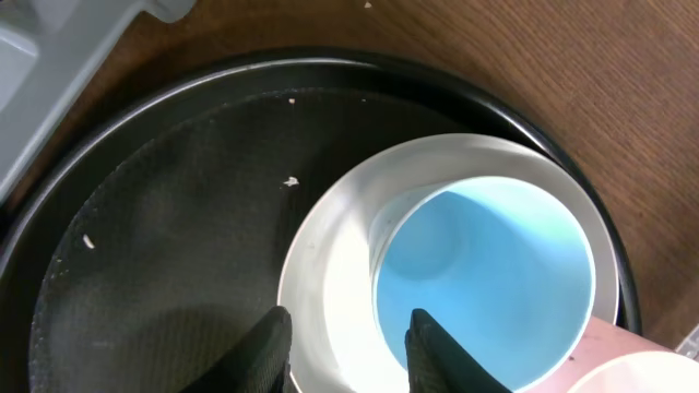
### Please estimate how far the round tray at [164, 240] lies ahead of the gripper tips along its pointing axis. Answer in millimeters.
Approx. 93 millimeters.

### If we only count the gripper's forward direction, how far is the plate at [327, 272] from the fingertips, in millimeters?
Approx. 91 millimeters.

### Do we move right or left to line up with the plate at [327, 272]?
Left.

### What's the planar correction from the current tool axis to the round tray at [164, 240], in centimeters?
10.0 centimeters left, then 3.2 centimeters down.

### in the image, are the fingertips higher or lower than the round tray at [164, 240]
Lower.

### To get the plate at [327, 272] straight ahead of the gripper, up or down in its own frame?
Down.

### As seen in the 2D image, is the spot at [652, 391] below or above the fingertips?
Below.

